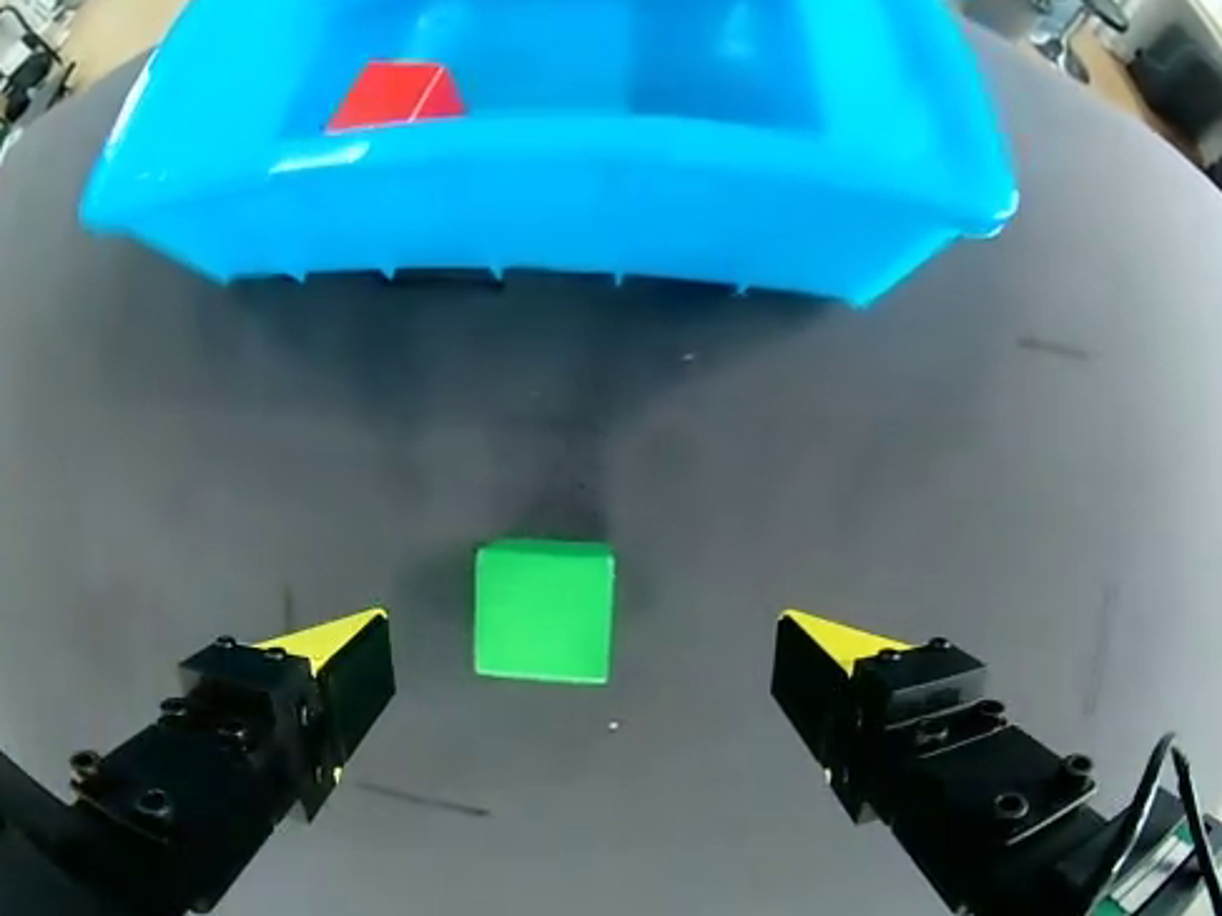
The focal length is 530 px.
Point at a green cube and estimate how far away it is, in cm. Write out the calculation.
Pixel: (545, 613)
Edge pixels: (472, 612), (616, 612)
Apparent span = 616 − 472 = 144 px
True span ≈ 3.1 cm
Depth = focal length × true span / apparent span = 530 × 3.1 / 144 = 11.4 cm
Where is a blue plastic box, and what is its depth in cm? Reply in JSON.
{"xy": [555, 204], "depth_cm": 10.4}
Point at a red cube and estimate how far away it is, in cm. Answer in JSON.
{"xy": [397, 99], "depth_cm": 12.2}
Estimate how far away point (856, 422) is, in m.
0.140
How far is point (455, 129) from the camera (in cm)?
7.7
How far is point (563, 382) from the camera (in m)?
0.145
